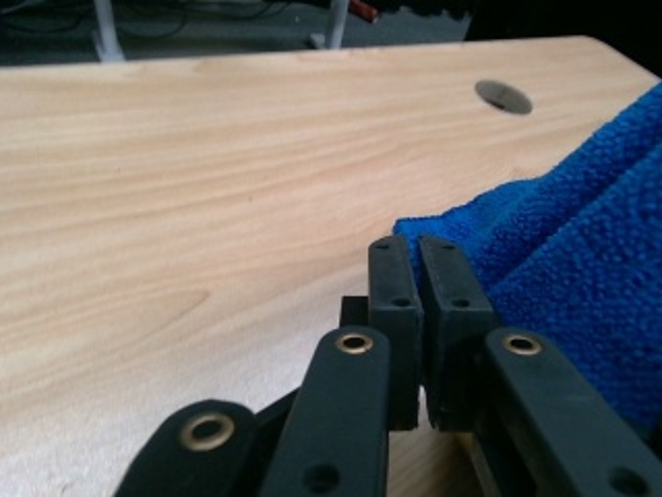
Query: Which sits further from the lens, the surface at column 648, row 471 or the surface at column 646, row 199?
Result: The surface at column 646, row 199.
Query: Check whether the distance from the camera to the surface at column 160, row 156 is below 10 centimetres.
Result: No.
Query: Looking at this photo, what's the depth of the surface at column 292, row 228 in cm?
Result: 21.3 centimetres.
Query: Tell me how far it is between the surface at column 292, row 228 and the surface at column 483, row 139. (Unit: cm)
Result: 16.3 centimetres.
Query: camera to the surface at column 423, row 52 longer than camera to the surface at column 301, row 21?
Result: No.
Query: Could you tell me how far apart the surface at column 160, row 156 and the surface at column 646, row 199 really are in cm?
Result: 20.8 centimetres.
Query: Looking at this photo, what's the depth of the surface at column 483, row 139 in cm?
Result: 29.9 centimetres.
